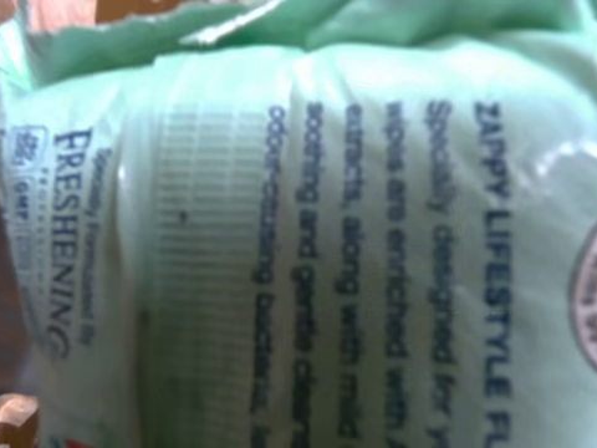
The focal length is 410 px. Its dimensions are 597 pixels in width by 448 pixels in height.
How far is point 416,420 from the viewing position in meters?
0.04

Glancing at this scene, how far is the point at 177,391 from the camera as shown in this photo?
4.2 centimetres

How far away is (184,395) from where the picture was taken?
1.64 inches

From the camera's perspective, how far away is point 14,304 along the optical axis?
0.41 metres

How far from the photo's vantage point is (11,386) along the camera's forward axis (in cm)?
41.5

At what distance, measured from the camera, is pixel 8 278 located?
0.39 m
